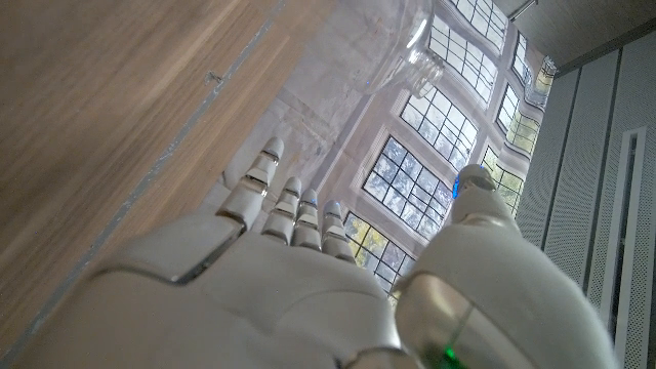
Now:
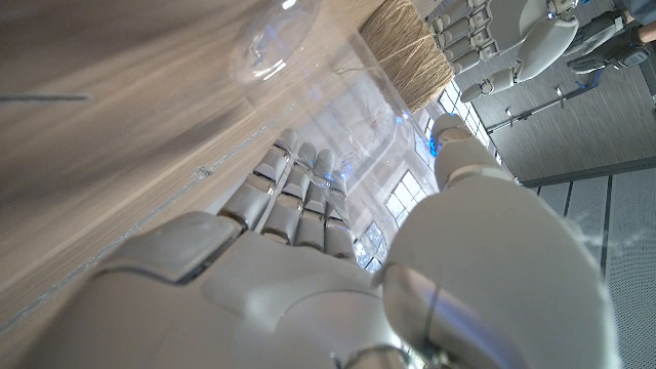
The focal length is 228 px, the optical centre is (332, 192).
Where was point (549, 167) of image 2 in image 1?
[591, 39]
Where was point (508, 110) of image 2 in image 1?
out of view
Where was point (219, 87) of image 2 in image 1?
out of view
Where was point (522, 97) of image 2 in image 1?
out of view
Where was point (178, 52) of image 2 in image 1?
out of view
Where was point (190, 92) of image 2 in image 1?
out of view
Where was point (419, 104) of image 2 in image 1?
out of view
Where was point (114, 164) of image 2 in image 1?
[133, 15]
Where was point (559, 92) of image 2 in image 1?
out of view
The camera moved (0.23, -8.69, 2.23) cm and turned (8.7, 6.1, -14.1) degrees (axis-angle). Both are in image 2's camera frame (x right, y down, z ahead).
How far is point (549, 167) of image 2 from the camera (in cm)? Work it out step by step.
Same point in image 1: (591, 39)
Lens distortion: small, but non-square pixels can throw off triangulation
Estimated depth ≈ 179.4 cm
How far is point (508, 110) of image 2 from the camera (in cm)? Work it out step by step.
Same point in image 1: out of view, so can't triangulate
Estimated depth ≈ 169.9 cm
